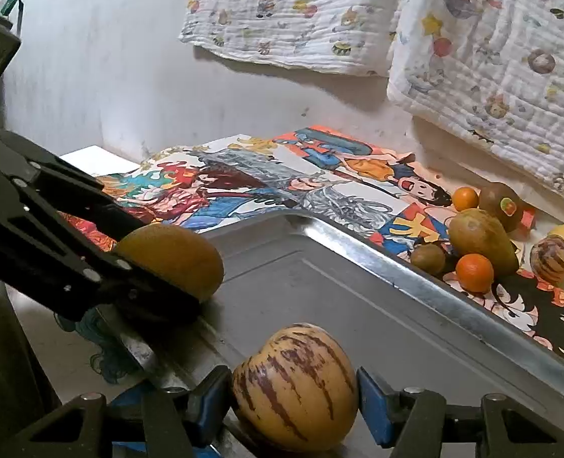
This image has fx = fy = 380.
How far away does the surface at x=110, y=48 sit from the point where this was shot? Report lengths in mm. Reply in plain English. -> About 1014 mm.
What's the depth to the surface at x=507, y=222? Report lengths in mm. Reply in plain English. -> It's roughly 387 mm from the lens.
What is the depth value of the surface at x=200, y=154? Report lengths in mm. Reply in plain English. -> 428 mm from the camera.
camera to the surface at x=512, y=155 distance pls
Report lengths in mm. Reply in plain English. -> Estimated at 414 mm.
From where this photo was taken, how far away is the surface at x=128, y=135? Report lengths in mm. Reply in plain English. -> About 1075 mm.
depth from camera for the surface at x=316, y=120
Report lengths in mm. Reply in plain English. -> The depth is 636 mm.
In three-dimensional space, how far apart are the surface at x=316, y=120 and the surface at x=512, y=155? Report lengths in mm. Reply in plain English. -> The distance is about 333 mm.
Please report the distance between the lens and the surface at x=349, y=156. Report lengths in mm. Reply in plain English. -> Maybe 535 mm.
